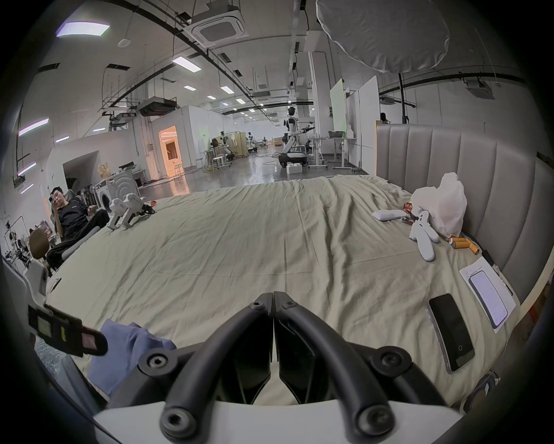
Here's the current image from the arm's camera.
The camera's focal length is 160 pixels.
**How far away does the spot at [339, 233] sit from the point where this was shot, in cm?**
I'd estimate 45 cm.

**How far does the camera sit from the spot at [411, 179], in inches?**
Around 24 in.

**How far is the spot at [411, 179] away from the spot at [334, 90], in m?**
The distance is about 3.99 m.

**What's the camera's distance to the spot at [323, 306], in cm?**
Its depth is about 26 cm.

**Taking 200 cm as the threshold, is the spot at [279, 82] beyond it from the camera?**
Yes.

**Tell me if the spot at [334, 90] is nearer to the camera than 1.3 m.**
No.

